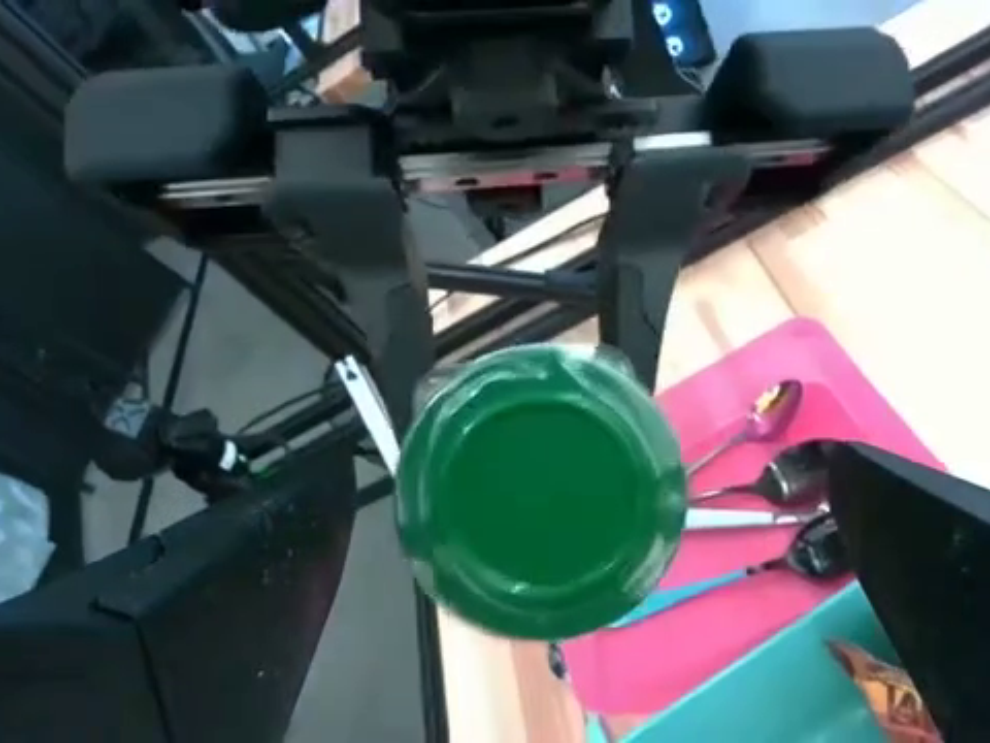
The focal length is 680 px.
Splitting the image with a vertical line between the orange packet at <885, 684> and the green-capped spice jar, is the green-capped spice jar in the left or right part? Left
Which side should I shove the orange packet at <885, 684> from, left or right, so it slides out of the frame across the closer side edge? Left
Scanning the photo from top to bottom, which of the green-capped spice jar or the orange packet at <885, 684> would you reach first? The green-capped spice jar
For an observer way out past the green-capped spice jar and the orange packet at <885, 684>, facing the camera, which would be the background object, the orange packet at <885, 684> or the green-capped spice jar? The green-capped spice jar
